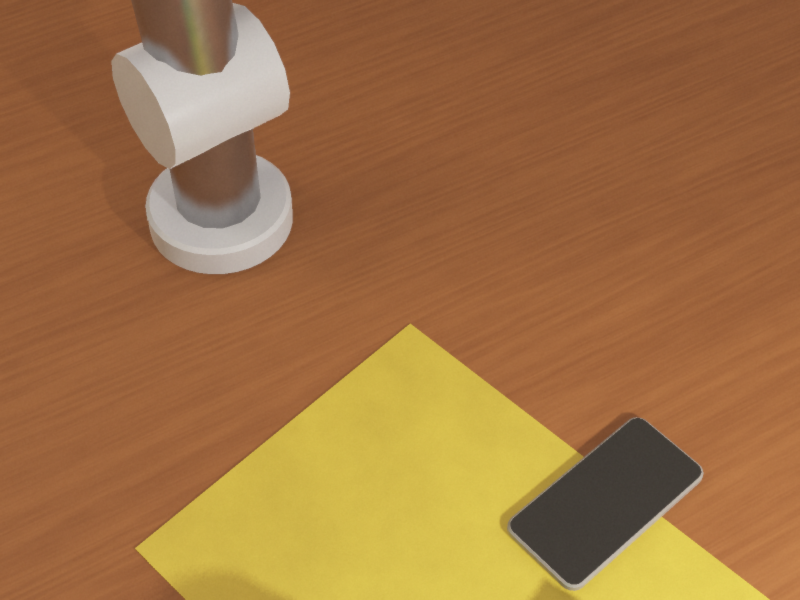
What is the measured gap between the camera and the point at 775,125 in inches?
50.58

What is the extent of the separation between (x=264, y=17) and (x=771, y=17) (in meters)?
0.563

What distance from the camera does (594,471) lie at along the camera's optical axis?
3.329ft

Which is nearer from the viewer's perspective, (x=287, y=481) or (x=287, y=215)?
(x=287, y=481)

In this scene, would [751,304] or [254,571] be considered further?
[751,304]

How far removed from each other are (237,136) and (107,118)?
0.884ft

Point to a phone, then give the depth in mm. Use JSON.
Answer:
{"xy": [604, 503], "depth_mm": 996}

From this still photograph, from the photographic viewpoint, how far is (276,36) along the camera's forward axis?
1.367 metres

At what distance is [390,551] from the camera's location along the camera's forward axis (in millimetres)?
978

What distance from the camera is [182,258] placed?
1142 millimetres

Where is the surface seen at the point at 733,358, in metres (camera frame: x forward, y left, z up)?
(1.099, -0.293, -0.051)

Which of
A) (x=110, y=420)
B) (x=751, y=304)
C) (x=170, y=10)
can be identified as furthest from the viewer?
(x=751, y=304)

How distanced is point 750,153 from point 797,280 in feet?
0.546

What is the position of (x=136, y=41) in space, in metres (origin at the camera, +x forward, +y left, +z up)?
(1.360, 0.286, 0.281)

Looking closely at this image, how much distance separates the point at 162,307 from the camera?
1.130 meters

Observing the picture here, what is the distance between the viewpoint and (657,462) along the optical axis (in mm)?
1020

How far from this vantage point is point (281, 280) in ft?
3.774

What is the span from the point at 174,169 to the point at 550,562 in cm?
46.8
